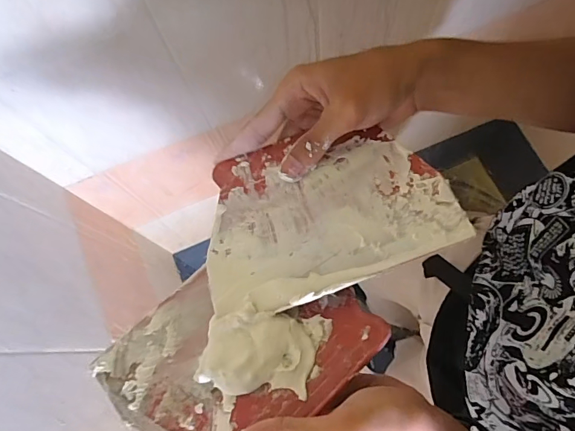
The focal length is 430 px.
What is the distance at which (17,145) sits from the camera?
602 mm

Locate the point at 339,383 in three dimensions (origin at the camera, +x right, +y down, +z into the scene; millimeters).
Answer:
(31, 101, 255)

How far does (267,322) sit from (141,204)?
67.8 cm

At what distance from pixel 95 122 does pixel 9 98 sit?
11.4 centimetres

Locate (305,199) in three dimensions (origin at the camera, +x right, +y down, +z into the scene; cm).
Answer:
(1.3, -1.2, 30.8)

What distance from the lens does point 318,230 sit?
0.954 ft

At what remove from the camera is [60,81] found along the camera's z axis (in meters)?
0.53

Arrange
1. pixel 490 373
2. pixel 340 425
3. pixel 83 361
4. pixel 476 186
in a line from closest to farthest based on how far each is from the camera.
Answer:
pixel 340 425
pixel 490 373
pixel 83 361
pixel 476 186

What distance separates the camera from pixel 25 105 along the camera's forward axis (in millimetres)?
546

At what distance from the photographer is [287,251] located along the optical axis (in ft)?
0.95

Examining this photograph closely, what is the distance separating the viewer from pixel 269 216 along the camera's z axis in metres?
0.31

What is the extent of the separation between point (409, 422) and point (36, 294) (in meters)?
0.46

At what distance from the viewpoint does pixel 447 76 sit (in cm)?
31.4

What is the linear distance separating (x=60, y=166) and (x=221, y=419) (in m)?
0.56

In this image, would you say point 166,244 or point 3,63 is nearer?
point 3,63

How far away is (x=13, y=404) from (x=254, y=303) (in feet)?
0.95

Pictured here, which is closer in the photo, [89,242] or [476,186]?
[89,242]

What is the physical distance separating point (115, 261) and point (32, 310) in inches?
11.95

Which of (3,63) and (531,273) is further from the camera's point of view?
(3,63)

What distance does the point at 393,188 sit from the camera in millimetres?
289

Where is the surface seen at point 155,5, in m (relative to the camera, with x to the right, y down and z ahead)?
(-0.146, -0.235, 0.491)

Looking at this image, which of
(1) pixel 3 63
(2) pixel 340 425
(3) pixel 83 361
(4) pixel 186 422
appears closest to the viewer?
(2) pixel 340 425

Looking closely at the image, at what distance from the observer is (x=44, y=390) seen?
18.30 inches
